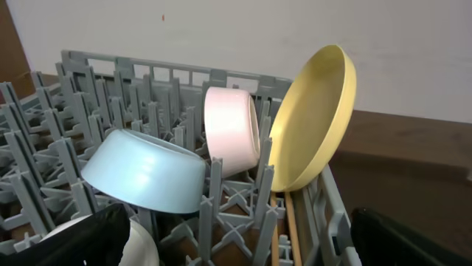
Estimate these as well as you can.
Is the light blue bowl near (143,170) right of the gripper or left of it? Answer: Left for the light blue bowl near (143,170).
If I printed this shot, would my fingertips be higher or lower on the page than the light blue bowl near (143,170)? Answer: The fingertips are lower in the shot.
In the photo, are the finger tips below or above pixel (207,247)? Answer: The finger tips appear above pixel (207,247) in the photo.
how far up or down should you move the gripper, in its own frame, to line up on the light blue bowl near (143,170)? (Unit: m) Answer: You'd move 0.039 m down.
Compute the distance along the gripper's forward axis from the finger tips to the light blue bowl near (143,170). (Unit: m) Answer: 0.089 m or so.
